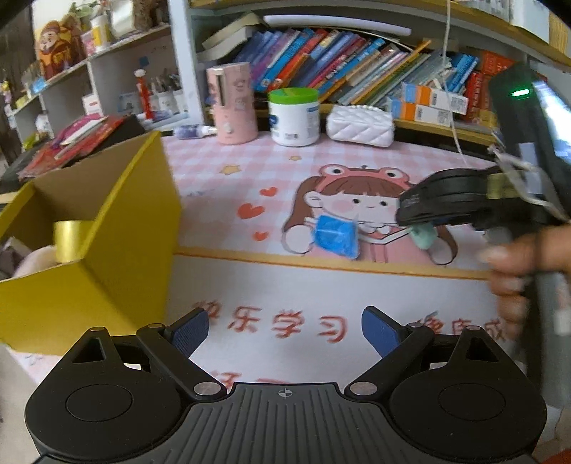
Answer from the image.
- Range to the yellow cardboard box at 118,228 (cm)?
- approximately 16.3 centimeters
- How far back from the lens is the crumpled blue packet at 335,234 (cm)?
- approximately 26.3 centimeters
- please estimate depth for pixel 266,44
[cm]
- approximately 48.4 centimeters
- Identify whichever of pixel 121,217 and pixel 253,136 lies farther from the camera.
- pixel 253,136
